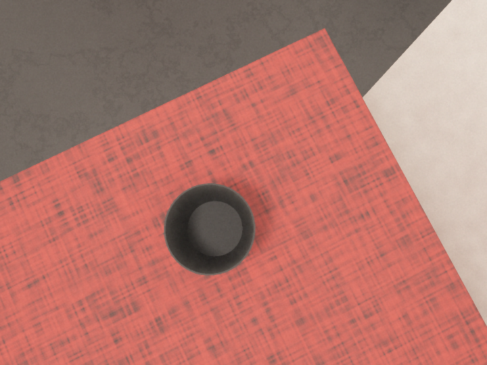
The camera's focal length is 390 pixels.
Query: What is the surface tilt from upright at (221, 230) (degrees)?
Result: 90
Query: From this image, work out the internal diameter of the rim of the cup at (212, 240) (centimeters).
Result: 8.5
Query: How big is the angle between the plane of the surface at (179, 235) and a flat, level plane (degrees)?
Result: 77
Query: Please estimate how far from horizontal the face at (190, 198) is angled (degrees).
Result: 82
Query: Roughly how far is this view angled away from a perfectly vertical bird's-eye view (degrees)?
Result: 7
